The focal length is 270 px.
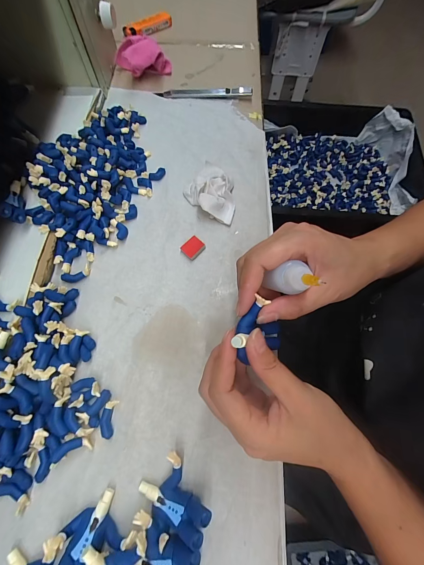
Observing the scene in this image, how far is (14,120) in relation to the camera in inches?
12.20

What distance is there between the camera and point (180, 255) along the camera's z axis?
0.286 m

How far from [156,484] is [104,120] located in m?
0.383

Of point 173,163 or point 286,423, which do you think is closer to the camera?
point 286,423

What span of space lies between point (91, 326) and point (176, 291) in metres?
0.087

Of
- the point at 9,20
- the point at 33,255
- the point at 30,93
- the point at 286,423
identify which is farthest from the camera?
the point at 30,93

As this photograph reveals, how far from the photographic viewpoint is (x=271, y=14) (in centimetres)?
86.0

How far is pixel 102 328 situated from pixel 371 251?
24.1 centimetres

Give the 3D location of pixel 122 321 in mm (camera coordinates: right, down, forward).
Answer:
(-87, 38, 260)

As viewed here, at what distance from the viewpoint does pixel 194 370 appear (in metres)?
0.243

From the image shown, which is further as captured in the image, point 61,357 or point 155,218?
point 155,218

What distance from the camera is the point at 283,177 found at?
0.619 metres

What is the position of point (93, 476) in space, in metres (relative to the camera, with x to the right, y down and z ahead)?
(-0.094, 0.154, 0.213)

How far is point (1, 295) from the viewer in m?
0.247

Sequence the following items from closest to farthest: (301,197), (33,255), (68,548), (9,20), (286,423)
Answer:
(286,423)
(68,548)
(33,255)
(9,20)
(301,197)

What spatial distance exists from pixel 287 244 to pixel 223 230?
0.427 feet

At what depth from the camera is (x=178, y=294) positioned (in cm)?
27.2

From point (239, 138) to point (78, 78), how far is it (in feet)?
0.717

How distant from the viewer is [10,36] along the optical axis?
1.014ft

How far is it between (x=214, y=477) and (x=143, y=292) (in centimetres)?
17.2

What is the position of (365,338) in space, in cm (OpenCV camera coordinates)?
(13.7, 5.0, 24.1)

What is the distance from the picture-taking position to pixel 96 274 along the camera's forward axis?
0.913 feet

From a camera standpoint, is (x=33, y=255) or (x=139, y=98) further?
(x=139, y=98)
